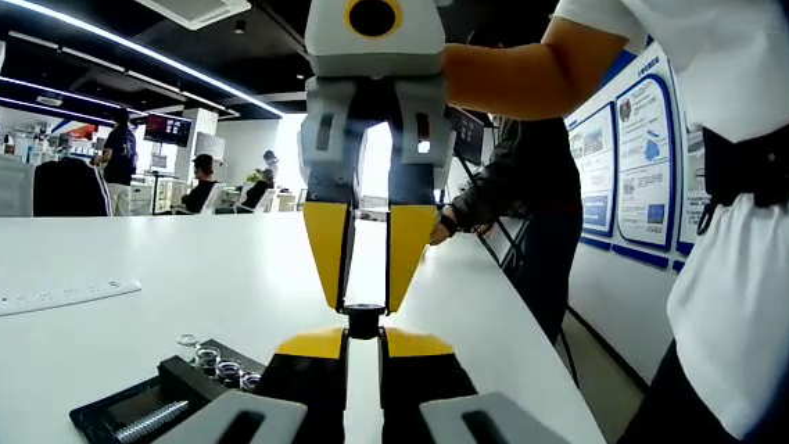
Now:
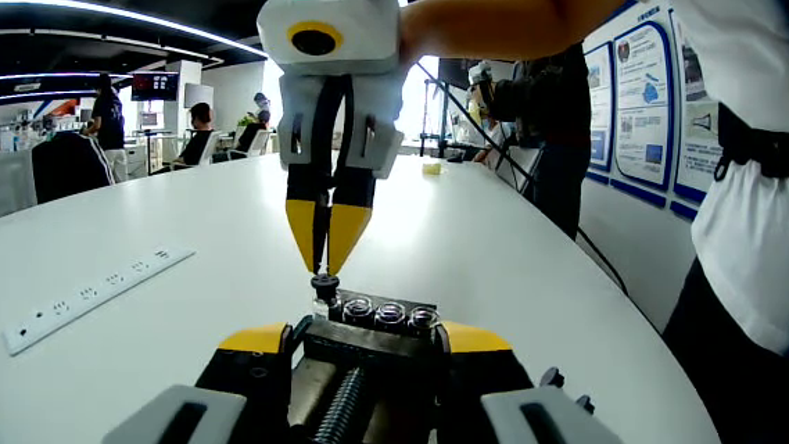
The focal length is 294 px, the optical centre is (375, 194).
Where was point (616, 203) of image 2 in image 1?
[618, 269]
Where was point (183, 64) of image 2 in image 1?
[200, 112]
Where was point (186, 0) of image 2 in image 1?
[206, 50]
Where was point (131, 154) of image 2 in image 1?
[136, 192]
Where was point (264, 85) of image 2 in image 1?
[275, 143]
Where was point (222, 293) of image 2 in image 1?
[145, 326]
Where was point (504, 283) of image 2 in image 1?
hidden
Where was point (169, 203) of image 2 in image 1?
[144, 243]
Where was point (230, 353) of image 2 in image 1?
on the gripper
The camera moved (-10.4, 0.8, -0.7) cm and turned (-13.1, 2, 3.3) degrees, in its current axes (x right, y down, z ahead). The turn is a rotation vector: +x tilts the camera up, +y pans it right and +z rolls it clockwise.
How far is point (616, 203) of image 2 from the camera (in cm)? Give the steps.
Match in image 1: (618, 269)
Lens distortion: too large to triangulate
Depth by eye: about 166.6 cm
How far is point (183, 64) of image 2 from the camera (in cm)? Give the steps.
Match in image 1: (200, 112)
Lens distortion: too large to triangulate
Depth by eye: about 481.9 cm
